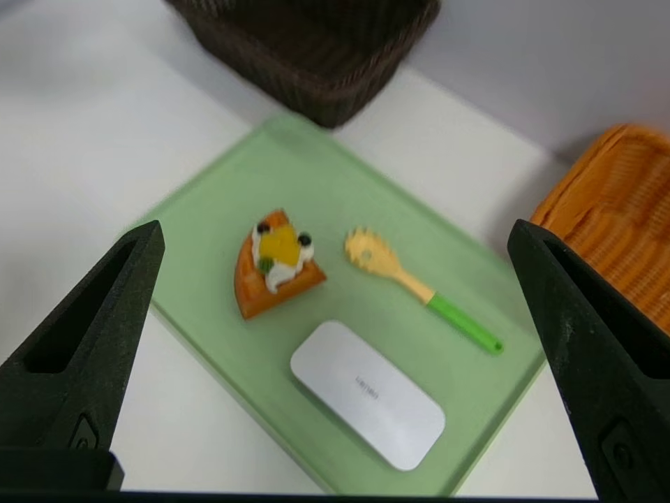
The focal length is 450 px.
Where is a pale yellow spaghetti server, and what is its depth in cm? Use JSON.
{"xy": [370, 253], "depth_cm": 44.5}
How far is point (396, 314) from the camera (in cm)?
42.5
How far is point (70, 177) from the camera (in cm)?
50.3
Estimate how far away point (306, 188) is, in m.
0.490
